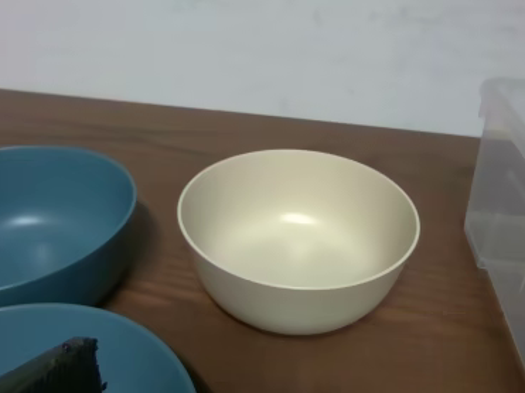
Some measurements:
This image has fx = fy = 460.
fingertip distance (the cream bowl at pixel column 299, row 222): 295mm
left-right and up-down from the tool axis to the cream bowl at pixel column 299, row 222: left: 9mm, then down: 120mm
